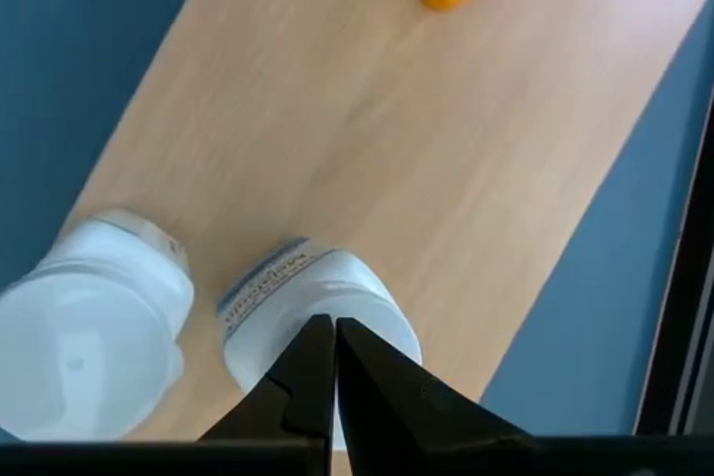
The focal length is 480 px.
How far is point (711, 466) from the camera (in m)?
0.035
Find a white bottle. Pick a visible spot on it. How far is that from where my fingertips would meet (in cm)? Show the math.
Where the fingertips would meet: at (343, 344), depth ~ 10.9 cm
White bottle: at (75, 354), depth ~ 8.8 cm
Ahead = object depth - fingertip depth = 8.8 - 10.9 = -2.1 cm
Right of the fingertips ~ -5.1 cm
Down from the fingertips ~ -0.2 cm
Straight-line distance = sqrt(ahead**2 + right**2 + down**2) = sqrt((-2.1)**2 + (-5.1)**2 + (-0.2)**2) = 5.5 cm
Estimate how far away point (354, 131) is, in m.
0.186
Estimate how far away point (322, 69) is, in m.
0.180
